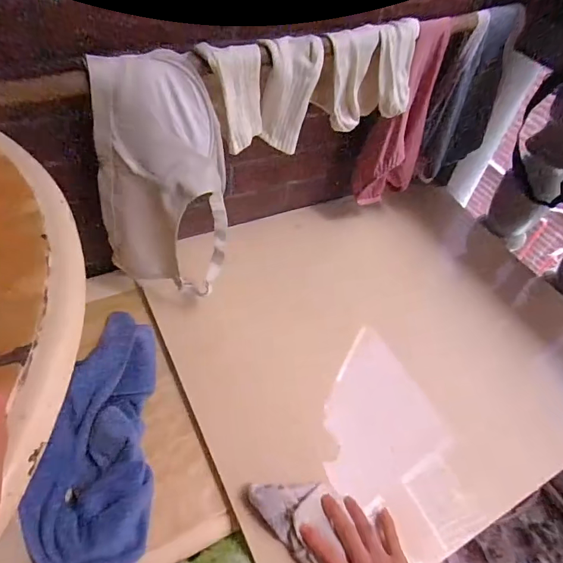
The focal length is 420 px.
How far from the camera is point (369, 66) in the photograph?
1.945 ft

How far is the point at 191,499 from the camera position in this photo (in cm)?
51.0

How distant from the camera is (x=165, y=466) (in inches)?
20.78

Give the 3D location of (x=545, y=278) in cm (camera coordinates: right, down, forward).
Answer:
(53.1, -0.5, 83.8)

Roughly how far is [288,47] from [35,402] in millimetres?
474

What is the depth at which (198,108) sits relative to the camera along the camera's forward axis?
0.482 metres

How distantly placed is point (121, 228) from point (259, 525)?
416 mm

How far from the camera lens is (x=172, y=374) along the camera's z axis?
590 millimetres

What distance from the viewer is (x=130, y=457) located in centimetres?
49.8

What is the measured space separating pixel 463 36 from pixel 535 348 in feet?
2.155

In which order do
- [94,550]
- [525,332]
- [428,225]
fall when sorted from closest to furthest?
[94,550], [525,332], [428,225]

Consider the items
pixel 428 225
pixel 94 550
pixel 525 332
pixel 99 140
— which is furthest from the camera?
pixel 428 225

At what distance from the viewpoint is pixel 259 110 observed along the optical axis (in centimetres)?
55.3

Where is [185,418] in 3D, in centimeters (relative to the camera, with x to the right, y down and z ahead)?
(-12.9, 18.4, 55.8)

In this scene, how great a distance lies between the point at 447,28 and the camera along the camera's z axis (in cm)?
60.4

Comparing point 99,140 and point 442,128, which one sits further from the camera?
point 442,128

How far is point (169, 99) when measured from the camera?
469mm

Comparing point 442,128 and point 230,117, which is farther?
point 442,128

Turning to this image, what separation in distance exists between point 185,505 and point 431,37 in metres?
0.720

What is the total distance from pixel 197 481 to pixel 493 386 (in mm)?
847

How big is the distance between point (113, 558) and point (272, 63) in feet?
1.952

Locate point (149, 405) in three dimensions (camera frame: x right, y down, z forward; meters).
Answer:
(-0.180, 0.169, 0.567)

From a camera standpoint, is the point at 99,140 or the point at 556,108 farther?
the point at 556,108
